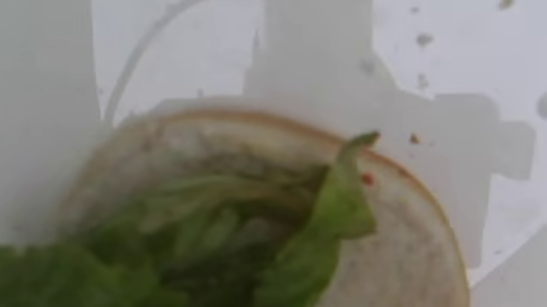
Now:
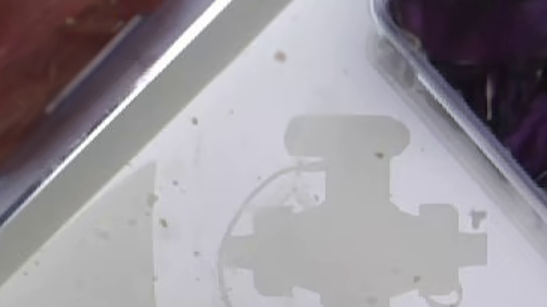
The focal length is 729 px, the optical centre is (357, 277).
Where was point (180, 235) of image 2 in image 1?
out of view
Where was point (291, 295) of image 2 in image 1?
[282, 24]
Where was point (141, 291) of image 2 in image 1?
[6, 2]
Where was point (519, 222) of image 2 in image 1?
out of view
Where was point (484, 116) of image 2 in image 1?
out of view
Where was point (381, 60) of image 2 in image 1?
out of view
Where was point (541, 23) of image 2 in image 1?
out of view
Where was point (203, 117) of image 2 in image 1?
out of view
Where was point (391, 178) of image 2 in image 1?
out of view
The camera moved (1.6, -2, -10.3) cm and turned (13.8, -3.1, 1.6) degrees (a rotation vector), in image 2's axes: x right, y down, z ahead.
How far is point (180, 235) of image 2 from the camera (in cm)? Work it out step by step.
Same point in image 1: out of view, so can't triangulate
Depth by eye ≈ 25.1 cm
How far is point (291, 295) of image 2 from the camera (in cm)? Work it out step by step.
Same point in image 1: (282, 24)
Lens distortion: small
With the camera's turn undone = (282, 24) rotated by (-13.8, 3.1, -1.6) degrees = (320, 211)
Disparity in y = 211 − 295 = -84 px
Pixels from centre = 211 − 277 = -66 px
Depth = (focal length × move down − pixels from centre × move ahead) / disparity = (729 × (-2) − (-66) × (-10.3)) / (-84) = (-1458 − 679.8) / (-84) = -2137.8 / (-84) = 25.5 cm
